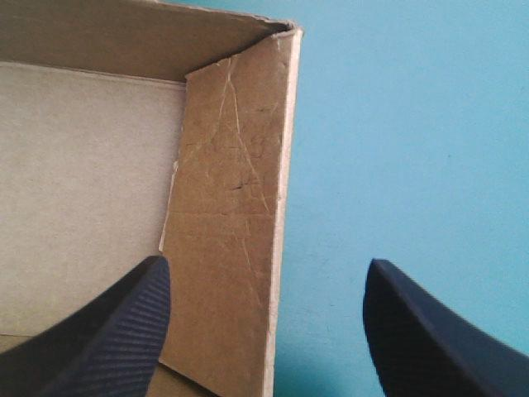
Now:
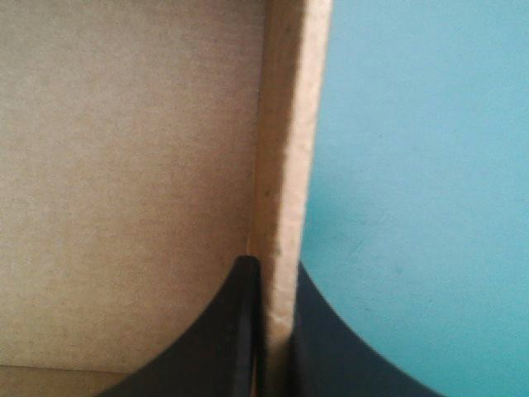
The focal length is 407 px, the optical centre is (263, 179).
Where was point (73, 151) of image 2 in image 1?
[166, 190]
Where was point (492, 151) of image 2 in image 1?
[413, 208]
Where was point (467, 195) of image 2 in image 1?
[400, 234]
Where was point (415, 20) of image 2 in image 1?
[366, 130]
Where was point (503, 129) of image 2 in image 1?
[419, 195]
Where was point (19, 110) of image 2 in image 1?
[138, 164]
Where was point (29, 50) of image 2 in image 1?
[150, 131]
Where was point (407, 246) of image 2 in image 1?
[365, 265]
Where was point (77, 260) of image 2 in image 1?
hidden
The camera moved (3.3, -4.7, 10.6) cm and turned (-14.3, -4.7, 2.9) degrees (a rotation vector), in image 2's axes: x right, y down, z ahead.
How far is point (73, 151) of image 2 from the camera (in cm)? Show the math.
Same point in image 1: (166, 190)
Lens distortion: small
Without the rotation = (166, 190) rotated by (14.3, 4.7, -2.9) degrees = (197, 92)
Parallax in x = 197 − 73 = 124 px
Pixels from centre = 197 − 263 = -66 px
Depth = (focal length × move right − pixels from centre × move ahead) ÷ parallax = (407 × 3.3 − (-66) × 10.6) ÷ 124 = (1343.1 − (-699.6)) ÷ 124 = 2042.7 ÷ 124 = 16.5 cm
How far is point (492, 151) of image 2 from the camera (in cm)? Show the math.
Same point in image 1: (413, 208)
Lens distortion: small
Without the rotation = (413, 208) rotated by (14.3, 4.7, -2.9) degrees = (454, 96)
Parallax in y = 96 − 151 = -55 px
Pixels from centre = 96 − 179 = -83 px
Depth = (focal length × move down − pixels from centre × move ahead) ÷ parallax = (407 × (-4.7) − (-83) × 10.6) ÷ (-55) = (-1912.9 − (-879.8)) ÷ (-55) = -1033.1 ÷ (-55) = 18.8 cm
